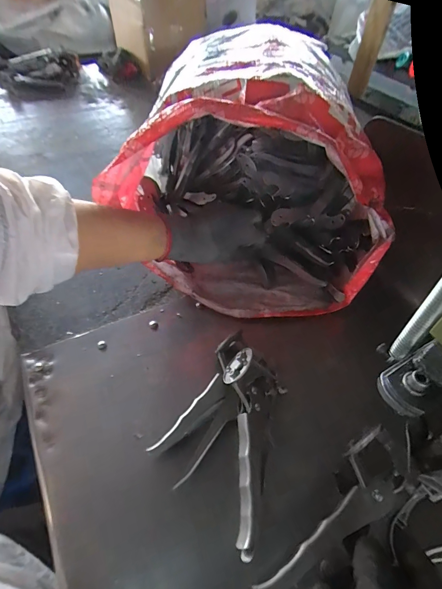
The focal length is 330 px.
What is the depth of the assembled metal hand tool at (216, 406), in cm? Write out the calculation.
Opposite edges: (238, 332), (248, 561)
Actual span across the line of sight ~ 22.7 cm
Apparent span = sqrt((248 - 238)**2 + (561 - 332)**2) = 229 px
Depth = focal length * actual span / apparent span = 330 * 22.7 / 229 = 32.7 cm
